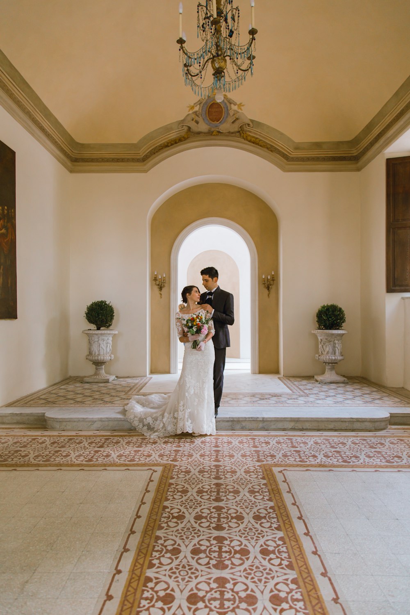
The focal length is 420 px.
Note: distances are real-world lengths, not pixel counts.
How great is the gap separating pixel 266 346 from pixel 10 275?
5551 millimetres

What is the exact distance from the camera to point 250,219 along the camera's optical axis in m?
9.60

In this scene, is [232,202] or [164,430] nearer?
[164,430]

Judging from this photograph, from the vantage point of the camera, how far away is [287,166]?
899cm

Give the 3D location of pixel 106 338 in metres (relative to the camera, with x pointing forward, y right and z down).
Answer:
(8.27, -1.95, 0.62)

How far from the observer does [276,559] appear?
266cm

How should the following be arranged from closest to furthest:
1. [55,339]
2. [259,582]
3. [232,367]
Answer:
1. [259,582]
2. [55,339]
3. [232,367]

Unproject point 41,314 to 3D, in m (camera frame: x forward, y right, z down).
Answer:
(7.57, -2.98, 0.12)

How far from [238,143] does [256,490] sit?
7375 mm

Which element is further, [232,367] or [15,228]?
[232,367]

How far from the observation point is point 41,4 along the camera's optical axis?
6262 mm

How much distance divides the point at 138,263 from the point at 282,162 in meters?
3.79

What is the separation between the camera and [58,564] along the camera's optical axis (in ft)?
8.54

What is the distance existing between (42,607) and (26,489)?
5.45ft

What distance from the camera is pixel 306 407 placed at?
6.11 m

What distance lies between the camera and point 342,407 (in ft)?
19.9

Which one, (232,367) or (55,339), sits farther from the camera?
(232,367)

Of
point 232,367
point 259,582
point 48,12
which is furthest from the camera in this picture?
point 232,367

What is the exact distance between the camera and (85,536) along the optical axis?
115 inches

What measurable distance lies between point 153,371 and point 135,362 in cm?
63

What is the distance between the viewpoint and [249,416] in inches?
222

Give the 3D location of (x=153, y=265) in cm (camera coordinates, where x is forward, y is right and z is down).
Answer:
(952, -119, -96)

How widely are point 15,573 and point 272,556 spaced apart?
1.59m
